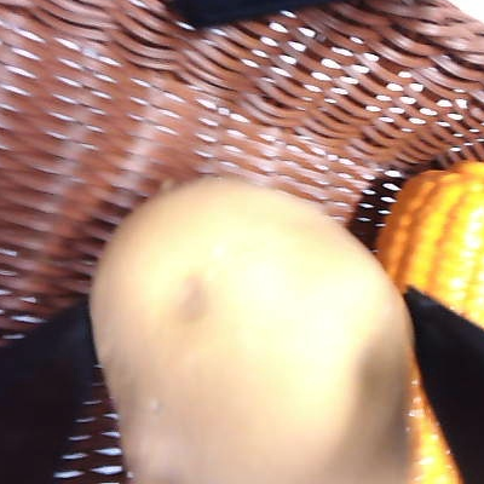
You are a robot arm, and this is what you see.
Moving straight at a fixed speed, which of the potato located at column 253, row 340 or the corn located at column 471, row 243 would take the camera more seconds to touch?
the corn
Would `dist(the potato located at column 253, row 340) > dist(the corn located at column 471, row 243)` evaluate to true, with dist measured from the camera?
no
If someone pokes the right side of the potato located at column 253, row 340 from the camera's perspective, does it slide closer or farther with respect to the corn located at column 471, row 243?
farther
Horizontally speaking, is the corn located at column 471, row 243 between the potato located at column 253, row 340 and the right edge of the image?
yes
